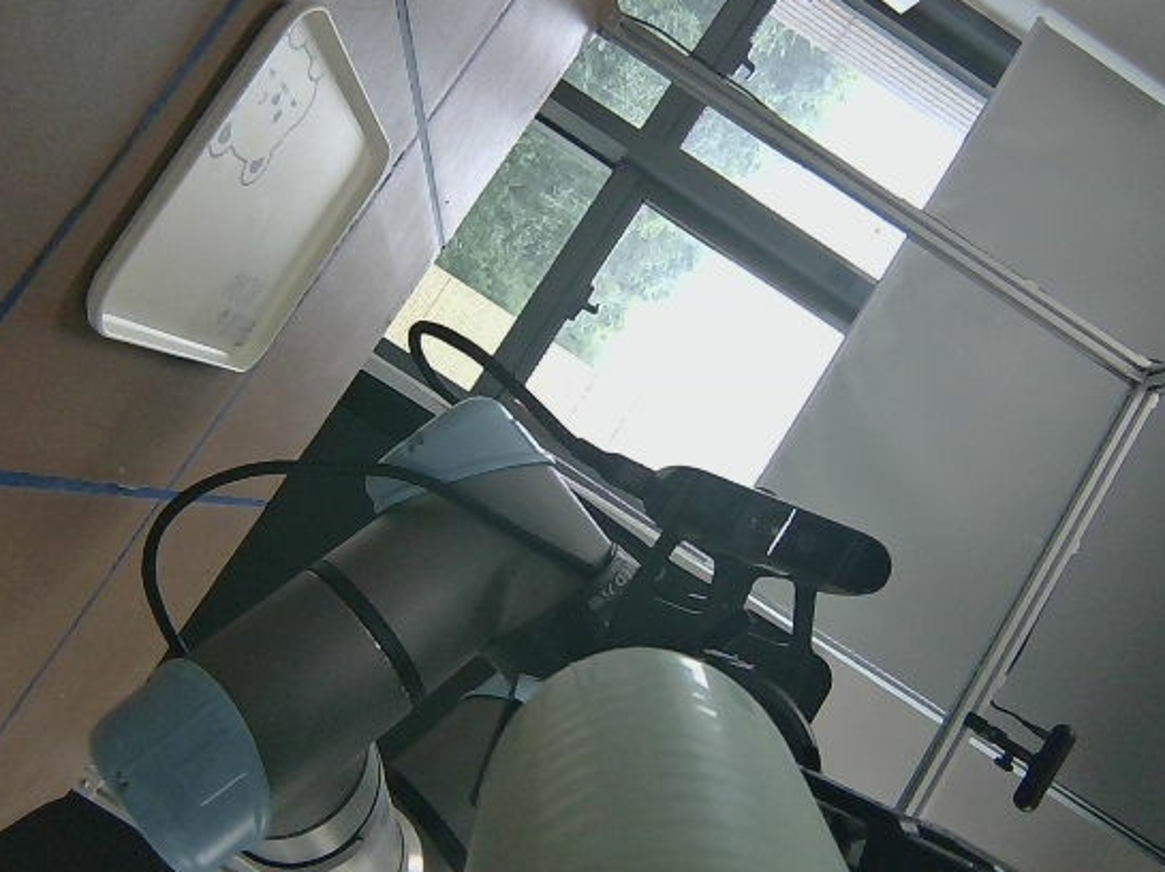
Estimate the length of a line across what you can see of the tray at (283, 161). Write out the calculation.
True size ~ 22.5 cm
Opposite edges: (156, 347), (349, 60)
Size in pixels = sqrt((349 - 156)**2 + (347 - 60)**2) = 346 px
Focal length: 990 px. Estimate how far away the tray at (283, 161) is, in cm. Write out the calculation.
Depth = focal length * true size / size in pixels = 990 * 22.5 / 346 = 64.4 cm
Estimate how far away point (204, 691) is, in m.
0.38
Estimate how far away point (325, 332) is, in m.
1.03
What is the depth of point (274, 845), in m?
0.42
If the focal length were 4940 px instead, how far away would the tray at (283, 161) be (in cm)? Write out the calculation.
Depth = focal length * true size / size in pixels = 4940 * 22.5 / 346 = 321.2 cm
